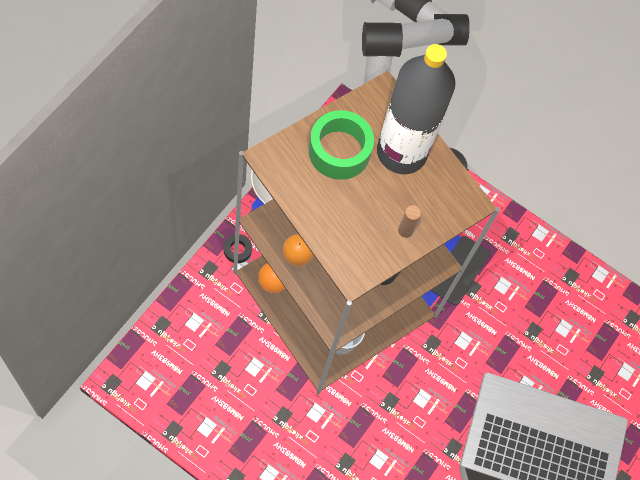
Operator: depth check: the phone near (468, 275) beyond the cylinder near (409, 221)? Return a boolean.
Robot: True
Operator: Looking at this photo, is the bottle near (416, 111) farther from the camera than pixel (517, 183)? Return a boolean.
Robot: False
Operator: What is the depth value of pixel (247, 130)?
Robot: 3.1m.
